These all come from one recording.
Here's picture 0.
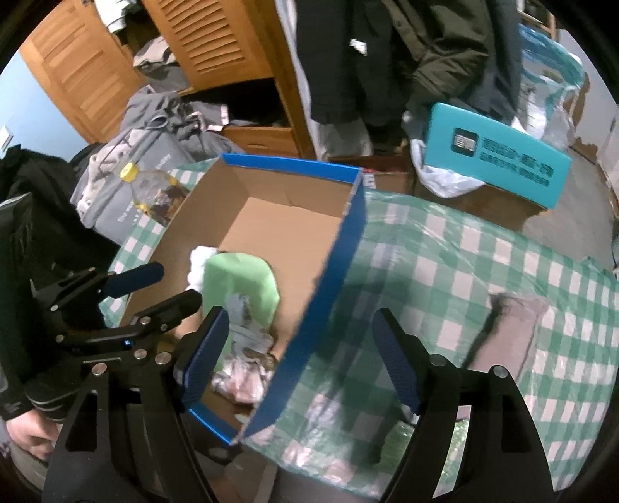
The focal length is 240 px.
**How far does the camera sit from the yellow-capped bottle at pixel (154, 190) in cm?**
Approx. 31.4 centimeters.

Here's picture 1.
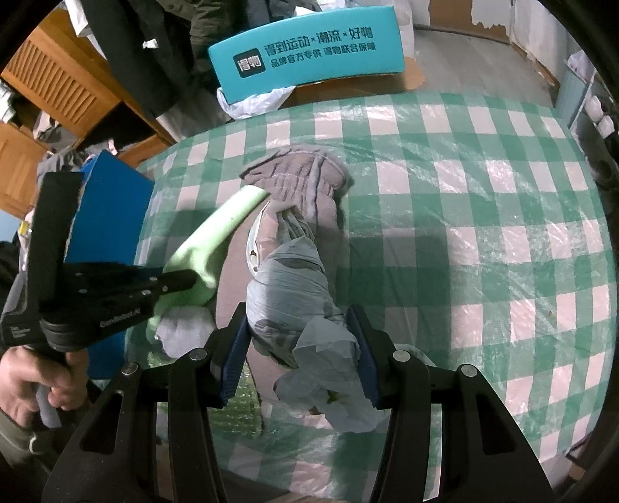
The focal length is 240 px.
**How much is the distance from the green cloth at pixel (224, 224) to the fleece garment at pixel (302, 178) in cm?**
Approx. 7.0 centimeters.

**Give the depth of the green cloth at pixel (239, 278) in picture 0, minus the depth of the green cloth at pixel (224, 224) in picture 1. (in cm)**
13.9 centimeters.

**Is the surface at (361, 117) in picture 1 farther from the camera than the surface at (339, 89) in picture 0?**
No.

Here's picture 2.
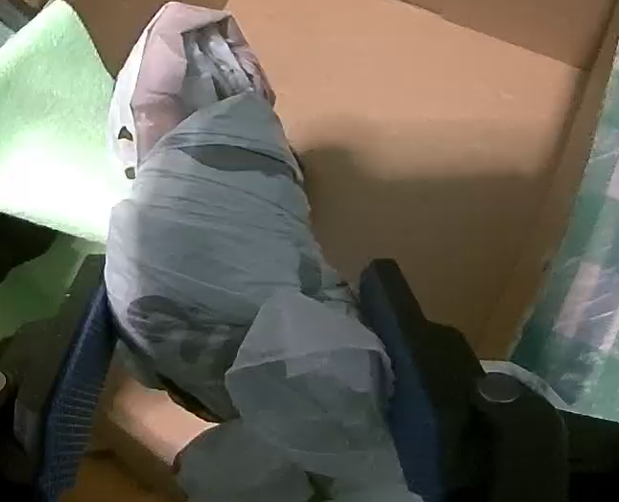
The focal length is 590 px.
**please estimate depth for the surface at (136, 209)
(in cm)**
Approx. 10.0 centimeters.

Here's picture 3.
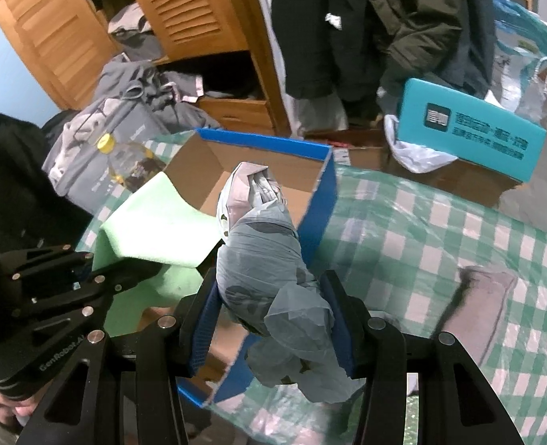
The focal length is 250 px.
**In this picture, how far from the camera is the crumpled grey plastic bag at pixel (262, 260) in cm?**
Approx. 9.9 centimeters.

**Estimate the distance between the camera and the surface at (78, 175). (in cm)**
Approx. 47.1 centimeters.

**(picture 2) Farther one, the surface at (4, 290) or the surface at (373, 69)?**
The surface at (373, 69).

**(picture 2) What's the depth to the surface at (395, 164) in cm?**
Approx. 29.7 centimeters.

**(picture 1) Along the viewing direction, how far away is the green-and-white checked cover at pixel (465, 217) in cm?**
Approx. 17.8 centimeters.

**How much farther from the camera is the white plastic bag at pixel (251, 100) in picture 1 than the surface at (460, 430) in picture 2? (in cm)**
31.1 centimeters.

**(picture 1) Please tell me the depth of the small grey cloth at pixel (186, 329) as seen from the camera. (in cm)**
Approx. 18.2 centimeters.

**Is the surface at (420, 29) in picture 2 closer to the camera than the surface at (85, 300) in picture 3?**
No.

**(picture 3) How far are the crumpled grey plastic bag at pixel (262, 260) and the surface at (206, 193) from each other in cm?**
Approx. 35.9 centimeters.

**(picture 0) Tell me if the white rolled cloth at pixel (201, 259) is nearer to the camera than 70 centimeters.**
Yes.

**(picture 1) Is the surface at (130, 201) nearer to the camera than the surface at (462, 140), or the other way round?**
The surface at (462, 140).

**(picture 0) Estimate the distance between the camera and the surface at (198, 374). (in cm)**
Approx. 7.4 centimeters.

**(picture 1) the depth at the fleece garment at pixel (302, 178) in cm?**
Approx. 17.8 centimeters.

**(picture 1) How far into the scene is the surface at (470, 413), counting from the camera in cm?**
Approx. 4.4 centimeters.

